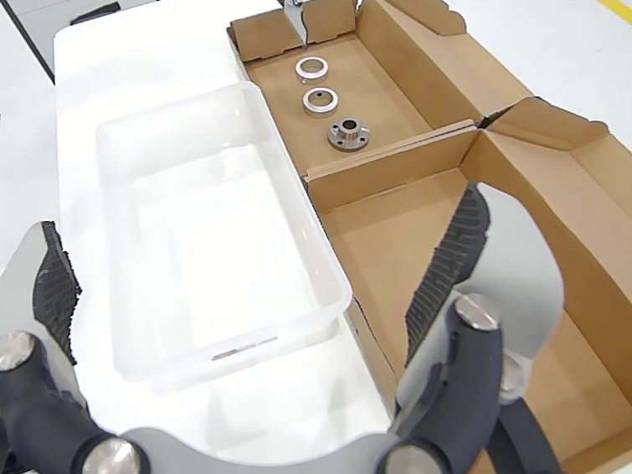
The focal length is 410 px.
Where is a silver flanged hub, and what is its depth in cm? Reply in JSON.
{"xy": [349, 132], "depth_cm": 52.5}
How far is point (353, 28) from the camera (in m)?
0.673
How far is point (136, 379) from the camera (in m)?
0.307
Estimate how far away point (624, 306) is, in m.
0.332
